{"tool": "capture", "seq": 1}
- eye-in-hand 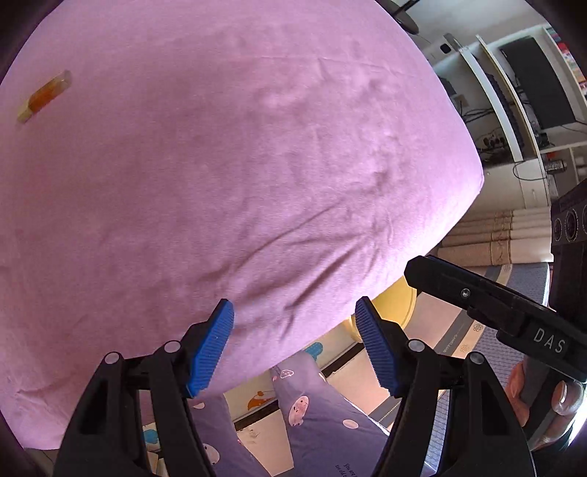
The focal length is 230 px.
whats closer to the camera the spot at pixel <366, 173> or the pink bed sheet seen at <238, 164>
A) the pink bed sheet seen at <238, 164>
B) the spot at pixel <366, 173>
A)
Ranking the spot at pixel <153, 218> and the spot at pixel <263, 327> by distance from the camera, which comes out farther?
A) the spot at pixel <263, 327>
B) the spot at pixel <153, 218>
A)
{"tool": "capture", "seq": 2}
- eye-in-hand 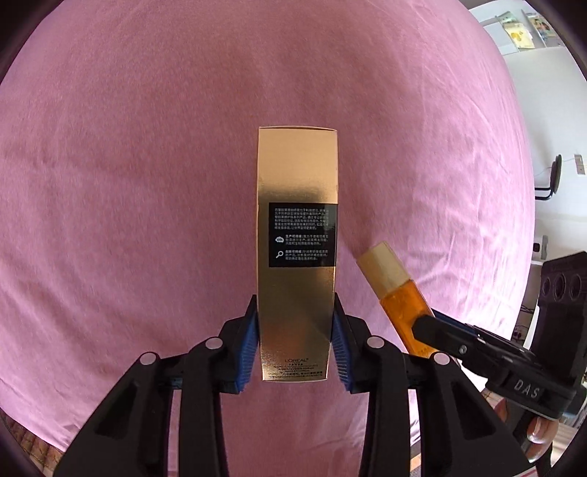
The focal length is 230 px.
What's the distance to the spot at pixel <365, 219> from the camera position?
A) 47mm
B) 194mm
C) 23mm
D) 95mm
B)
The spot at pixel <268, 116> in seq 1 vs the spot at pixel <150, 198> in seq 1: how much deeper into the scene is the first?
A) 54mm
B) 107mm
A)
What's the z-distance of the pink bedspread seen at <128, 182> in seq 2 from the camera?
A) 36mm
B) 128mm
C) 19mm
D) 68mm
B)
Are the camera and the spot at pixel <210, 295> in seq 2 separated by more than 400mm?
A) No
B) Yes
A)
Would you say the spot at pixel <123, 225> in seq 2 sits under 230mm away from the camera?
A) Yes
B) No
A)
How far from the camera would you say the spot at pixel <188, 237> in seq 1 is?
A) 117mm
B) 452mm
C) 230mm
C)
